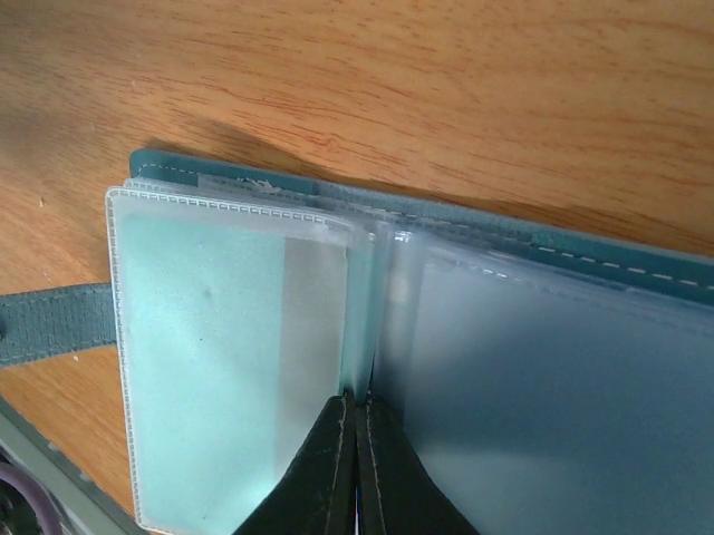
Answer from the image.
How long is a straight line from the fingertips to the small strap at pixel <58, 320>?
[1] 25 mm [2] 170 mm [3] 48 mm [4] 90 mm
4
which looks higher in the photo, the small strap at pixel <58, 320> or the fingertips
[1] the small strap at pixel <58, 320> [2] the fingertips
1
